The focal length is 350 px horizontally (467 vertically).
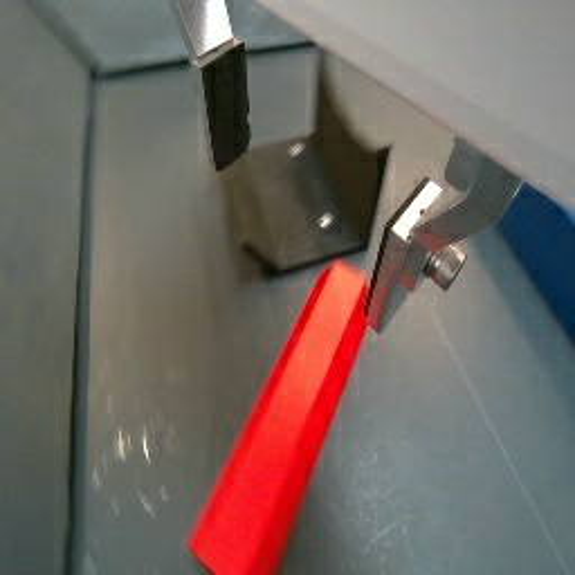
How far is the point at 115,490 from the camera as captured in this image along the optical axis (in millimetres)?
199

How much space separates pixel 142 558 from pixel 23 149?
0.831ft

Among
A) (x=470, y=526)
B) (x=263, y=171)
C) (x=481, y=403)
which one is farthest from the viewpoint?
(x=263, y=171)

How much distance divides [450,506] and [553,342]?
12.9 centimetres

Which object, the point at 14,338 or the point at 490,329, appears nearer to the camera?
the point at 14,338

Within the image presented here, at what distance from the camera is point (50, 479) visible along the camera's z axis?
18.6 cm

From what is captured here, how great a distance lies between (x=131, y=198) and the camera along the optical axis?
1.031 ft

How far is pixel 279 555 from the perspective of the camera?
0.168m

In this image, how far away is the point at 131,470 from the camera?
0.204 metres

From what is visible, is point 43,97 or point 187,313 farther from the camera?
point 43,97

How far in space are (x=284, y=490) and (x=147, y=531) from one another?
3.21 inches

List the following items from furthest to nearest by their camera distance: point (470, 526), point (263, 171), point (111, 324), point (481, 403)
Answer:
point (263, 171), point (111, 324), point (481, 403), point (470, 526)

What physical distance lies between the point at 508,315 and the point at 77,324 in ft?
1.040

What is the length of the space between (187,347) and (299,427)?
10.0 centimetres

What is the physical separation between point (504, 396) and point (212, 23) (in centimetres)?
23.7

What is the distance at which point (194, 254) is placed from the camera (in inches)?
11.15

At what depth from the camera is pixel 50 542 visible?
0.571 feet

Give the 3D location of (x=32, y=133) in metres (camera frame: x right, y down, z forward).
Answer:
(-0.212, -0.098, 0.296)

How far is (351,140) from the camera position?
0.894 ft

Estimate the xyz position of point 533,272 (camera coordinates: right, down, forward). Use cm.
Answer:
(19.8, -0.8, 27.2)

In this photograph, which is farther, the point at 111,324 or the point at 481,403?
the point at 111,324

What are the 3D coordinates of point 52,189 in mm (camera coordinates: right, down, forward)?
(-185, -59, 282)

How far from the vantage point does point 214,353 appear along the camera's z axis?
0.241 metres
